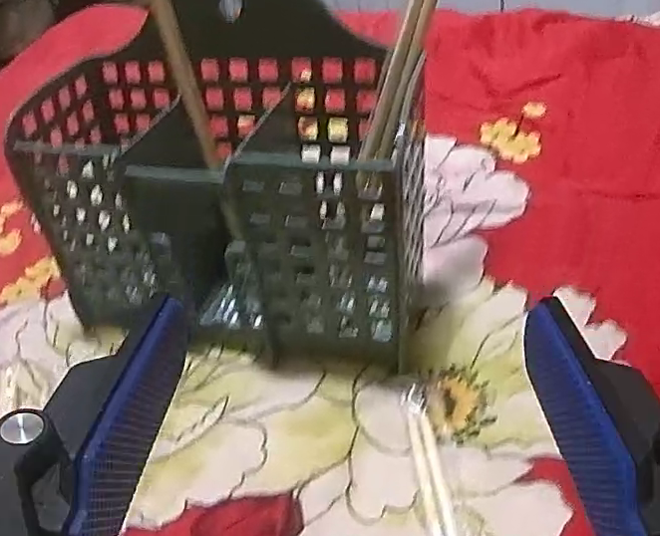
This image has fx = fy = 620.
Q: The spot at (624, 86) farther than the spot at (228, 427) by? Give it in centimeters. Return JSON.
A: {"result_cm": 15.3}
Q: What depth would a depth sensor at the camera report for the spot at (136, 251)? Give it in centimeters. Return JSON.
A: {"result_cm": 26.2}
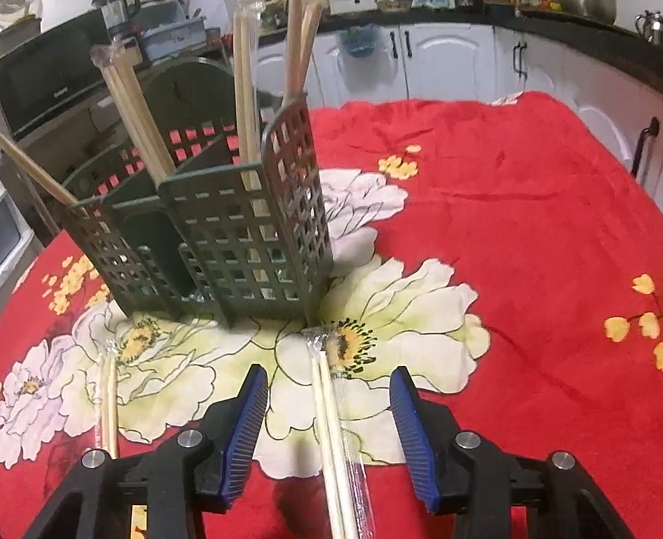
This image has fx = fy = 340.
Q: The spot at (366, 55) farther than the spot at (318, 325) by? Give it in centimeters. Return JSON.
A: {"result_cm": 103.9}
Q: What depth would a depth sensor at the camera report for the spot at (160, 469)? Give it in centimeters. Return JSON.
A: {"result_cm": 6.0}
